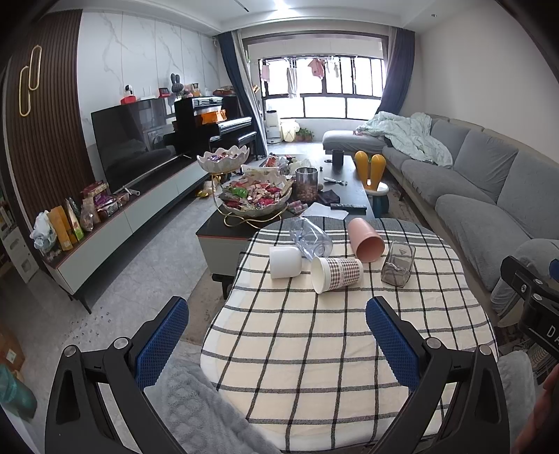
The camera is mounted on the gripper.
Tell me the actual length of the plaid paper cup at pixel (337, 274). Answer in mm. Roughly is fine.
~105 mm
Is the counter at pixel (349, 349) or is the plaid paper cup at pixel (337, 274) the farther one from the camera?
The plaid paper cup
Estimate the real-world distance between the plaid paper cup at pixel (337, 274) and the pink cup at pixel (365, 239). Answer in mm. Roughly is fine.
~142 mm
how wide the white cup at pixel (285, 262) is? Answer in mm. Roughly is fine.
~66 mm
